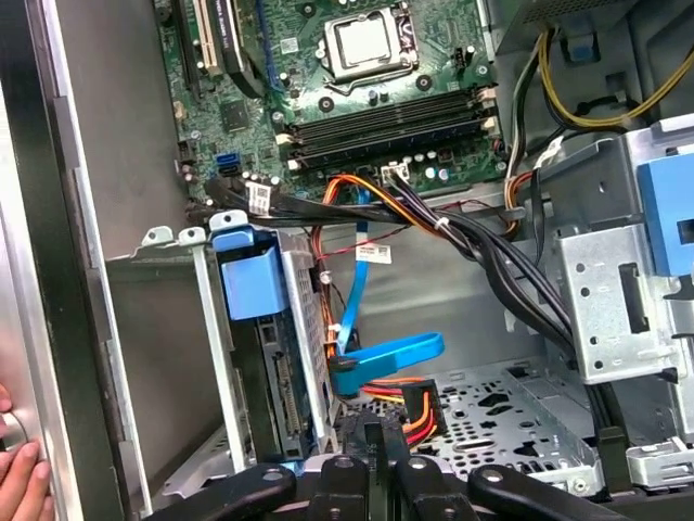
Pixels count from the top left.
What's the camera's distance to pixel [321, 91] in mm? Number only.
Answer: 326
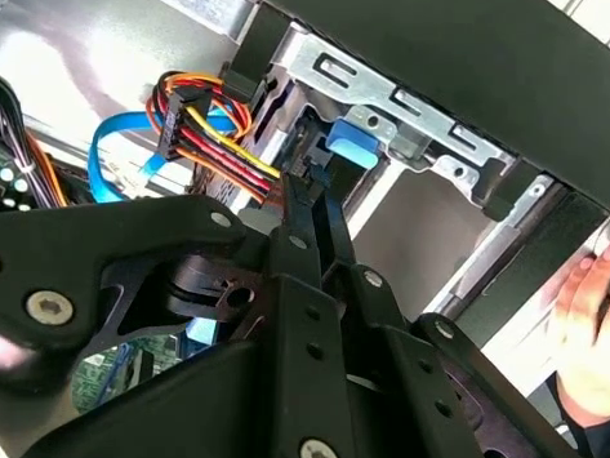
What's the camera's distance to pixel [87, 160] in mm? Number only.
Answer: 312
